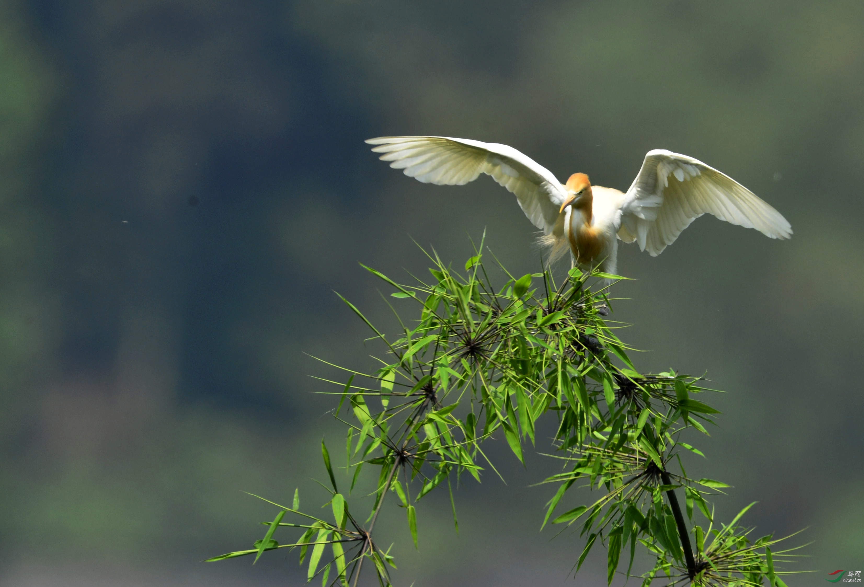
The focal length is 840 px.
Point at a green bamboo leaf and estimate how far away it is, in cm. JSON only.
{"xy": [327, 465], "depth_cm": 158.4}
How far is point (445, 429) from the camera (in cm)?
161.5
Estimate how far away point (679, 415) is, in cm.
184.0
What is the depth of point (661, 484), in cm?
183.7
